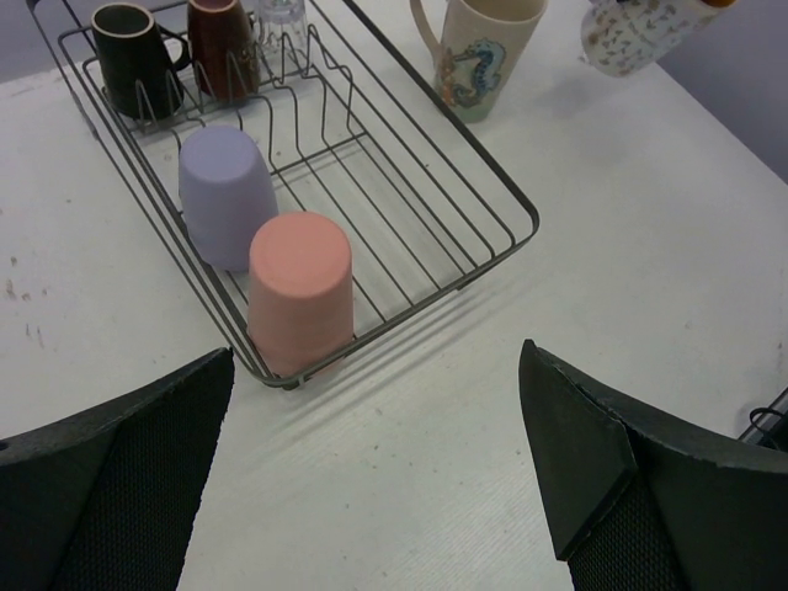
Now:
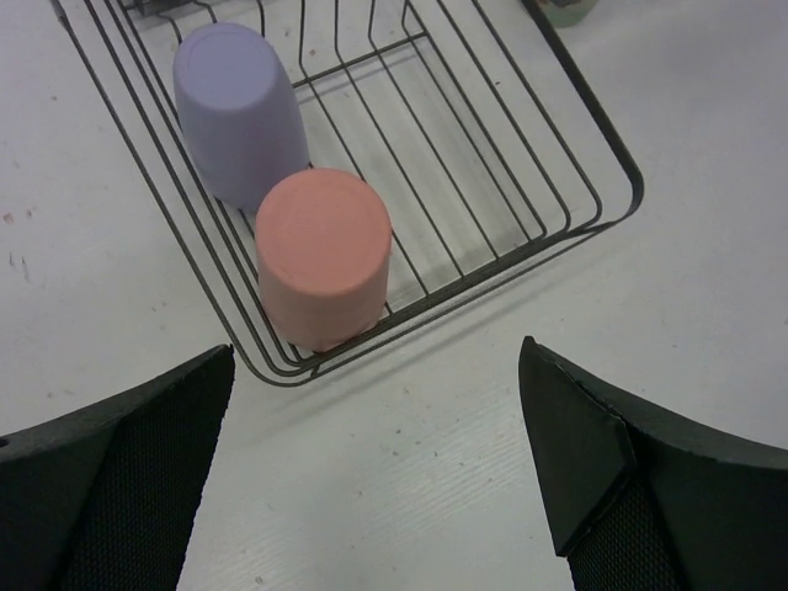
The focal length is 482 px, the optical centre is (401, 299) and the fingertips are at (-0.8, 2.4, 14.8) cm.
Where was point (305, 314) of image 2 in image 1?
[290, 325]
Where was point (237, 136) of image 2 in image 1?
[227, 204]
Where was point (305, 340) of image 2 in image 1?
[289, 363]
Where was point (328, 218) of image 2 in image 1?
[303, 243]
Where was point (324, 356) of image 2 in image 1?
[307, 369]
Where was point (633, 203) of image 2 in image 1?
[533, 229]
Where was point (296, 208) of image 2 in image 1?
[279, 238]
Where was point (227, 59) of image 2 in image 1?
[220, 148]
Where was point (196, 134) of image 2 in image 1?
[194, 208]
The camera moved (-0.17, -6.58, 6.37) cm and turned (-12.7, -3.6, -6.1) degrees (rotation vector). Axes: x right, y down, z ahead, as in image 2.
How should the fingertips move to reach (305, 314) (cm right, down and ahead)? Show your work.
Same point in image 1: (290, 325)
Lens distortion: small
Without the rotation = (290, 325) rotated by (12.7, 3.6, 6.1) degrees = (324, 207)
Disparity in y = 207 − 314 = -107 px
Pixels from centre = 207 − 299 = -92 px
Depth = (focal length × move down − pixels from centre × move ahead) ÷ disparity = (482 × (-6.58) − (-92) × 6.37) ÷ (-107) = (-3171.56 − (-586.04)) ÷ (-107) = -2585.52 ÷ (-107) = 24.2 cm
Right of the camera = (x − centre x) × depth ÷ focal length = (305 − 401) × 24.2 ÷ 482 = -4.8 cm
Down from the camera = (y − centre y) × depth ÷ focal length = (314 − 299) × 24.2 ÷ 482 = 0.8 cm
From the fingertips = (right, down, depth) − fingertips = (-4.8, 0.8, 24.2) − (-0.8, 2.4, 14.8) = (-4.0, -1.6, 9.4) cm
Would closing now pinch that exact spot? no
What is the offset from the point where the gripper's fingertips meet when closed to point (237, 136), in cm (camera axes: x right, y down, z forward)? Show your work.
Same point in image 1: (227, 204)
Lens distortion: small
Without the rotation = (227, 204) rotated by (12.7, 3.6, 6.1) degrees = (266, 71)
Disparity in y = 71 − 136 = -65 px
Pixels from centre = 71 − 299 = -228 px
Depth = (focal length × move down − pixels from centre × move ahead) ÷ disparity = (482 × (-6.58) − (-228) × 6.37) ÷ (-65) = (-3171.56 − (-1452.36)) ÷ (-65) = -1719.2 ÷ (-65) = 26.4 cm
Right of the camera ≈ -9.1 cm
Down from the camera ≈ -9.1 cm
From the fingertips = (right, down, depth) − fingertips = (-9.1, -9.1, 26.4) − (-0.8, 2.4, 14.8) = (-8.3, -11.5, 11.6) cm
Would closing now pinch that exact spot? no
